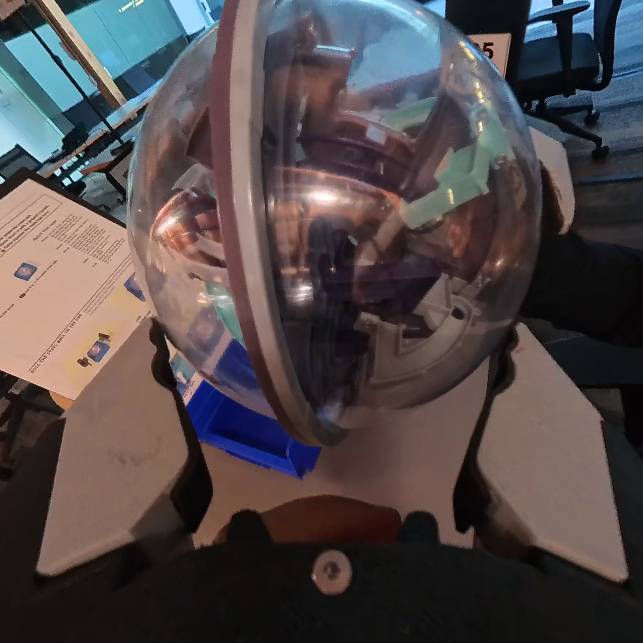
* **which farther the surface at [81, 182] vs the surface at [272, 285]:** surface at [81, 182]
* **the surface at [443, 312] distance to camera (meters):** 0.095
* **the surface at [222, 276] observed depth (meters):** 0.092
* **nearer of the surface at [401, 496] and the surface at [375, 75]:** surface at [375, 75]
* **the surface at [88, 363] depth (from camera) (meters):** 0.514
